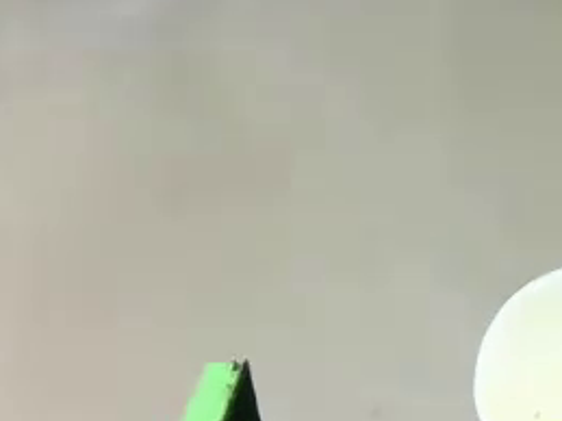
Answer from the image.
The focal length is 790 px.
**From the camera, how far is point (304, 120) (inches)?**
21.9

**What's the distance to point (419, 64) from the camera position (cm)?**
55.7

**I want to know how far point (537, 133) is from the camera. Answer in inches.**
19.6

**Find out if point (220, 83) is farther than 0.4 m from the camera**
Yes.

